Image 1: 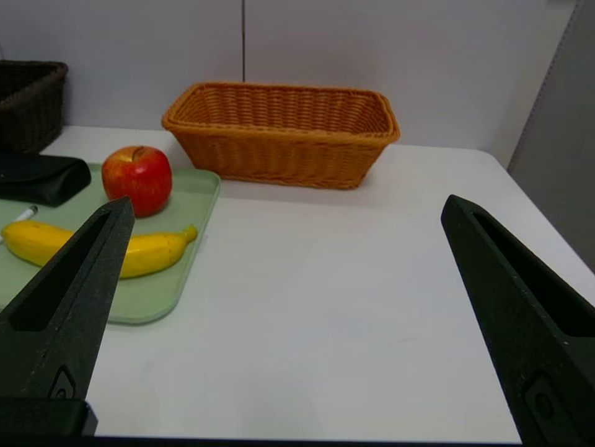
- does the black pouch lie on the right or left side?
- left
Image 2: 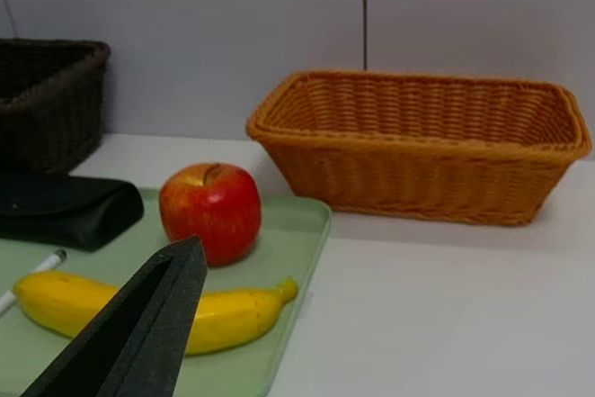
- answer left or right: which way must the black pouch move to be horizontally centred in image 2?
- right
